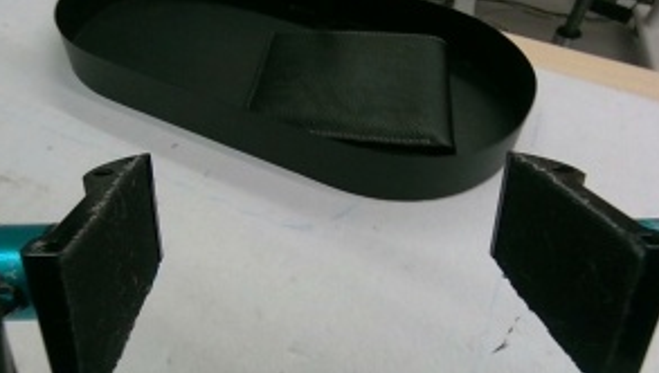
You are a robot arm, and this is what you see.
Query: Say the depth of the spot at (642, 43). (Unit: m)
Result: About 1.597 m.
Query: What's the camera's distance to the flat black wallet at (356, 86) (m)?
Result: About 0.279 m.
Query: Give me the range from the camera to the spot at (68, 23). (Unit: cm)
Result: About 30.6 cm.
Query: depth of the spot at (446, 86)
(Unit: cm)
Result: About 28.5 cm.
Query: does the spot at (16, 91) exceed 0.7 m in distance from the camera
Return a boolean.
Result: False
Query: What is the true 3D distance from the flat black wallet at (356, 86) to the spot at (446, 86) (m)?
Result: About 0.051 m.
